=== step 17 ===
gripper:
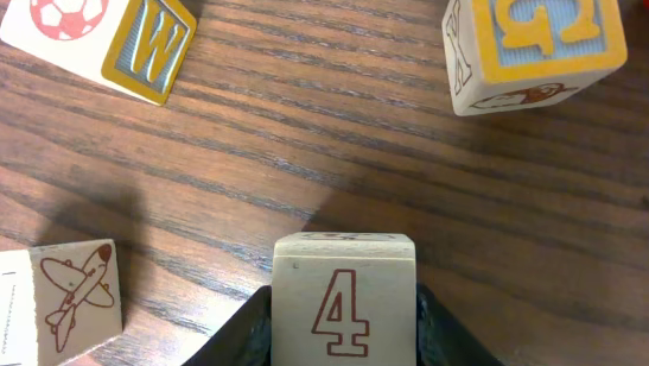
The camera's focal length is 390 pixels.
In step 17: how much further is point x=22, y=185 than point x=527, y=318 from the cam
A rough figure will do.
It's 23 mm deeper.

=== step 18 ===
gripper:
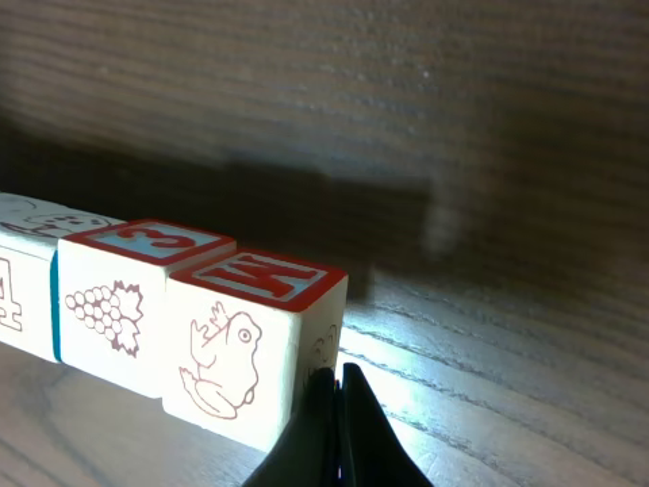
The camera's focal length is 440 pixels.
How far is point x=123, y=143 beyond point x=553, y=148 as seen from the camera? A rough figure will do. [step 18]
Point x=123, y=143 is 35 mm farther back.

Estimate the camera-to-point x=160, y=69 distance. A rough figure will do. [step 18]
Approximately 131 mm.

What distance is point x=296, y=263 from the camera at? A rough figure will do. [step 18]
Depth: 103 mm.

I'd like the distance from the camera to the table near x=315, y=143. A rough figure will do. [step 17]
The table near x=315, y=143 sits about 114 mm away.

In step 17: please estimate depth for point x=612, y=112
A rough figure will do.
The camera is 104 mm from point x=612, y=112.

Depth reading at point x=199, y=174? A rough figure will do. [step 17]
Depth: 119 mm.

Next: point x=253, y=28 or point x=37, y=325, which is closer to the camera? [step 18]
Point x=37, y=325, by the look of it.

